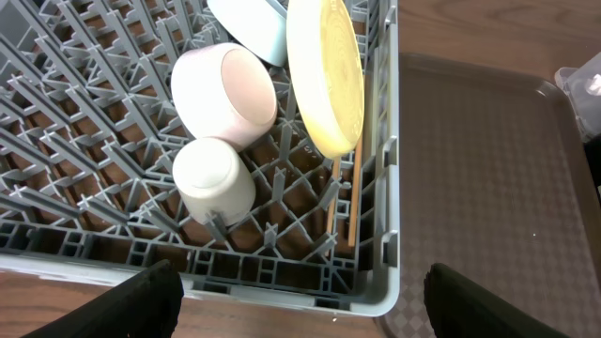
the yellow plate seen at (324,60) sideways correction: right: 19 mm
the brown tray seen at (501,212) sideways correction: right: 260 mm
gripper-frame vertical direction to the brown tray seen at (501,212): down
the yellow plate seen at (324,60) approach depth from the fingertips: 204 mm
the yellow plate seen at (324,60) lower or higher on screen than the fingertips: higher
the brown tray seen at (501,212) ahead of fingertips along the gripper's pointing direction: 260 mm
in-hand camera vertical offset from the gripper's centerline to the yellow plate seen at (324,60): up: 41 mm
